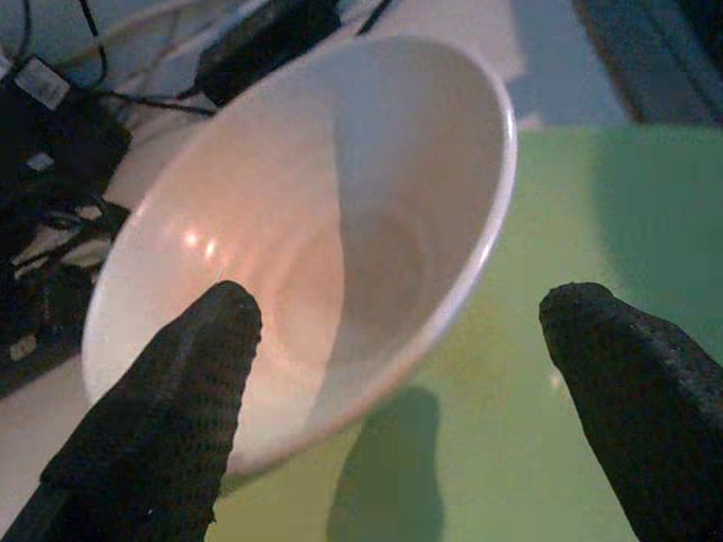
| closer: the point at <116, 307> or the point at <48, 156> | The point at <116, 307> |
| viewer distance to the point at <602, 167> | 17.0 cm |
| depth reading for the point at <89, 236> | 36.6 cm |
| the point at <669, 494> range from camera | 6.3 cm |
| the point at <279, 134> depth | 18.8 cm |
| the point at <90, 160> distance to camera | 42.1 cm |
